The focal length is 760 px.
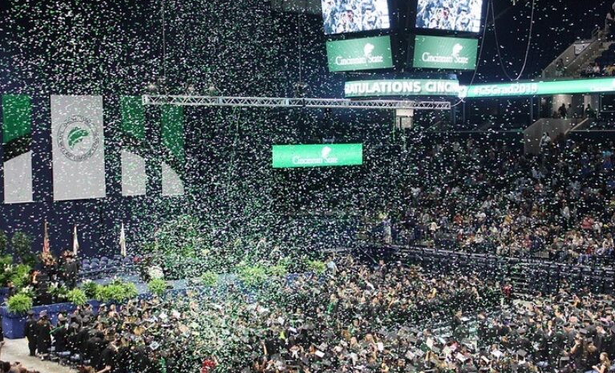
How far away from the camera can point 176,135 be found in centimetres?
2681

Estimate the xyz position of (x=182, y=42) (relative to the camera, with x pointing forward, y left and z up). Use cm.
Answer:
(2649, 438, 503)

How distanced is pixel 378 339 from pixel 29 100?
14.4 m

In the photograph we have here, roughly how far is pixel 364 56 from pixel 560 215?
8.42 metres

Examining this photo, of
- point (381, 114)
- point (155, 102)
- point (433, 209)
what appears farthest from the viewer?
point (381, 114)

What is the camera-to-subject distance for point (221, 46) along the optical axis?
27409 mm

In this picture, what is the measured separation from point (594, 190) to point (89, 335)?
17.6 meters

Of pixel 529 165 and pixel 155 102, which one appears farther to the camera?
pixel 529 165

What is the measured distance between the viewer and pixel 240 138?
28.4 metres

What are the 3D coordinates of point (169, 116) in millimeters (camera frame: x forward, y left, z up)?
(26667, 4865, 2461)

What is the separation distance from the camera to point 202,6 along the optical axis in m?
26.9

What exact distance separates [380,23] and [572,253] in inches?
350

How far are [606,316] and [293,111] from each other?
53.6 feet

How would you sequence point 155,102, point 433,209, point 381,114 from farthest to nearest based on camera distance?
point 381,114
point 433,209
point 155,102

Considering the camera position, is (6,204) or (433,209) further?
(433,209)

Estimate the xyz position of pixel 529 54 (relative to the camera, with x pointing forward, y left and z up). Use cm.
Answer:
(3320, -976, 581)

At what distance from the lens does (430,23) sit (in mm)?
23202

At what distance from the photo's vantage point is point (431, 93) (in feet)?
82.5

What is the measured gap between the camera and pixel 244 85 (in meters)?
28.1

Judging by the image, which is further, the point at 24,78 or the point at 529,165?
the point at 529,165

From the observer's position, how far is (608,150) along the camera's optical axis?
27.5m

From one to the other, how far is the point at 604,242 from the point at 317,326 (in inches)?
392

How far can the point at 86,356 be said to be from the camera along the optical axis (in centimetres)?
1516
